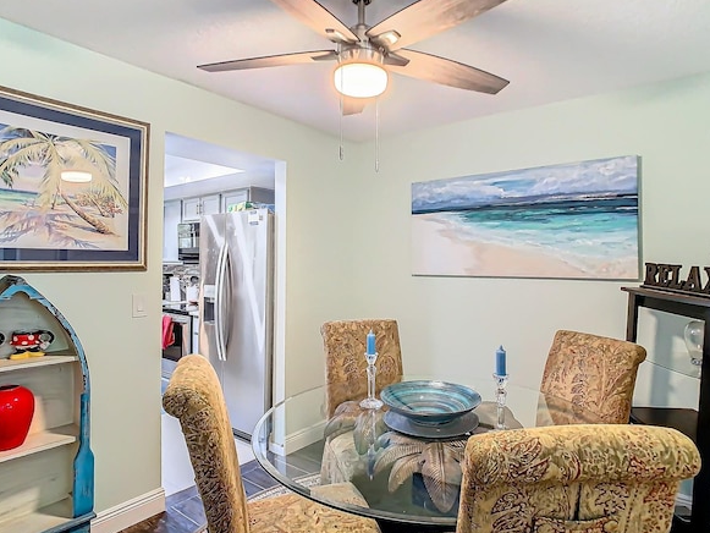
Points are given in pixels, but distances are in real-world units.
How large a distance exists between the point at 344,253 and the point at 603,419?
2333 millimetres

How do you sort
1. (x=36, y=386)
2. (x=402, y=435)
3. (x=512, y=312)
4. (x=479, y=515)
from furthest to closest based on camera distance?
(x=512, y=312), (x=36, y=386), (x=402, y=435), (x=479, y=515)

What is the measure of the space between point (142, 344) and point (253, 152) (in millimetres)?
1433

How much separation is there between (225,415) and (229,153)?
1988mm

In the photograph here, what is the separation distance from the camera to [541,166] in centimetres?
289

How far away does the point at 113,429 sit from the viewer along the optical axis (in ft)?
7.55

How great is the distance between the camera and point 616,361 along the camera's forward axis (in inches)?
76.9

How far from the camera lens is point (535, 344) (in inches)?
114

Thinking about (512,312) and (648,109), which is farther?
(512,312)

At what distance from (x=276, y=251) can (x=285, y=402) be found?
131 centimetres

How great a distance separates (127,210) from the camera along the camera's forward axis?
234cm

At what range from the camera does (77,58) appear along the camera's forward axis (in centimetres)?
215

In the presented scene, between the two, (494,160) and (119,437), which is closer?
(119,437)

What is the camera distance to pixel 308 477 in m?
1.49

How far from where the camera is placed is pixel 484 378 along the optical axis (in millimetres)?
3044

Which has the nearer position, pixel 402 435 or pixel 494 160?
pixel 402 435

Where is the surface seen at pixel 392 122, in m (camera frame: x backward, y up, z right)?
(-3.25, 1.07, 0.28)

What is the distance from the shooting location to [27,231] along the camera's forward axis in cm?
199

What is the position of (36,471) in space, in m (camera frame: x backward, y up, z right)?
(-2.01, -0.93, -1.45)

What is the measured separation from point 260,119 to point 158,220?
1053 millimetres

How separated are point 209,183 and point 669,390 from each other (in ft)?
14.4

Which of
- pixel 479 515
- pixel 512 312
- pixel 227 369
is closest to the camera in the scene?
pixel 479 515

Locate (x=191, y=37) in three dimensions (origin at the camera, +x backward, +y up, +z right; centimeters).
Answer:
(-203, 106, -75)
